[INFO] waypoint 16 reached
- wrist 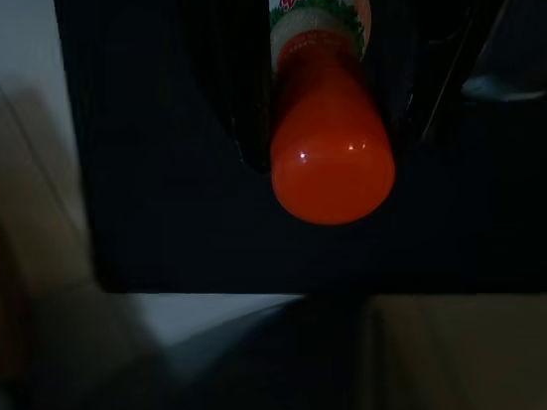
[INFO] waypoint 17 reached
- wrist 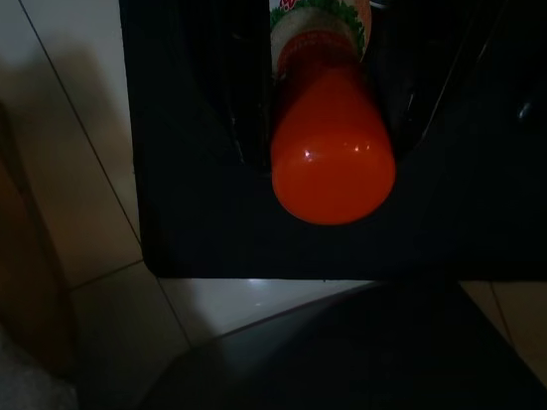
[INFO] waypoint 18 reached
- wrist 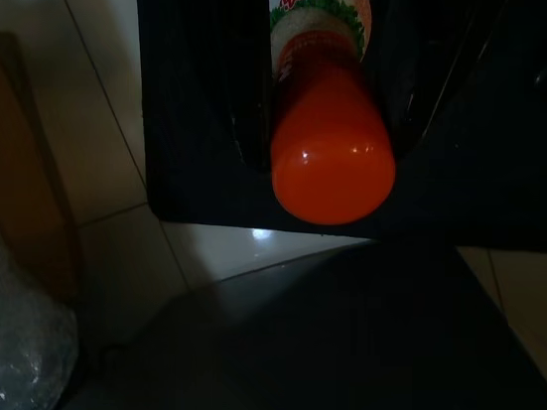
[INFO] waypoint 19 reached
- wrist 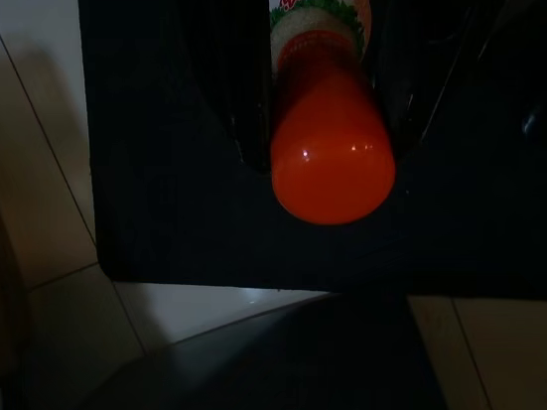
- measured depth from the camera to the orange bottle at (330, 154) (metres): 0.07
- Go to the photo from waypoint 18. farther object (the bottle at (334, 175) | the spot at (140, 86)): spot at (140, 86)
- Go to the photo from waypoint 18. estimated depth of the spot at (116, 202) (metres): 0.81
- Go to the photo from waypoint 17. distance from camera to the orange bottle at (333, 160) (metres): 0.07
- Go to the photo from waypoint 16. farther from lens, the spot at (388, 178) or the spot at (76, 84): spot at (76, 84)
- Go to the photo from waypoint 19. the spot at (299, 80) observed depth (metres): 0.09
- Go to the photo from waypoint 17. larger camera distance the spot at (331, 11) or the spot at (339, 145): spot at (331, 11)
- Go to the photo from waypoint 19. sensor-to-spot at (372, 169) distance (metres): 0.07
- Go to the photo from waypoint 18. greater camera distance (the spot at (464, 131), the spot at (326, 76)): spot at (464, 131)
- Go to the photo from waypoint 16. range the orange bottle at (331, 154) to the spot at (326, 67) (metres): 0.03
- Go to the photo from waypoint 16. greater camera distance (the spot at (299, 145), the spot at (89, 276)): spot at (89, 276)
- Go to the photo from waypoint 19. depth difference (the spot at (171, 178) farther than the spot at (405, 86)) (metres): 0.64
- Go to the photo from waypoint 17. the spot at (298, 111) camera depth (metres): 0.08
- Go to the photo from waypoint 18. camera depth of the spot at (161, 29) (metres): 0.70
